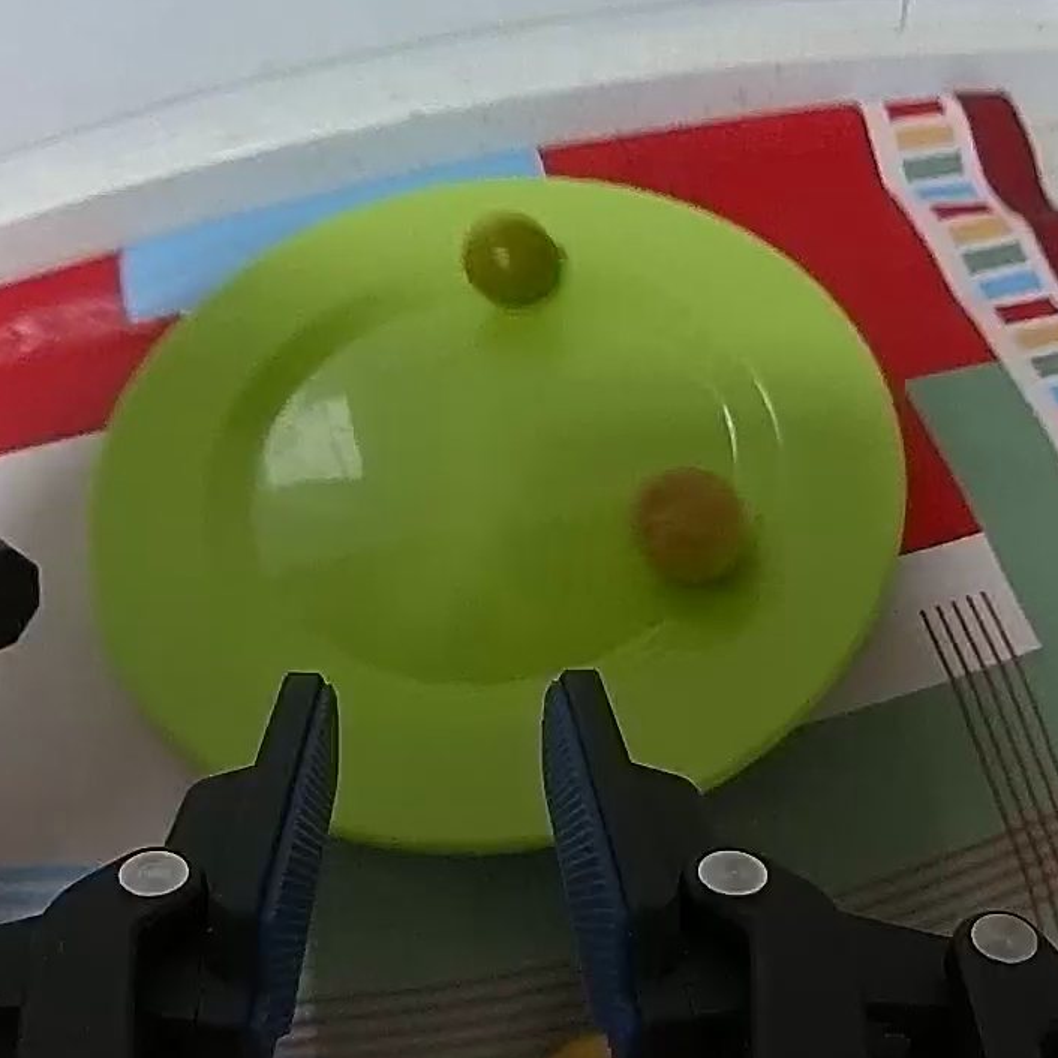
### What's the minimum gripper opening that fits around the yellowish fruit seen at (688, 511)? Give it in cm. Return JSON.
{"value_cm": 2.6}

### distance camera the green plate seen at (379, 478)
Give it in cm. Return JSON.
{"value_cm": 25.5}

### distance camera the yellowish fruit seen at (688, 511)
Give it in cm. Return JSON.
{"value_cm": 20.6}

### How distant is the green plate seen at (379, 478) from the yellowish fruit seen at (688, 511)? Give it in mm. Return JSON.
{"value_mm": 88}

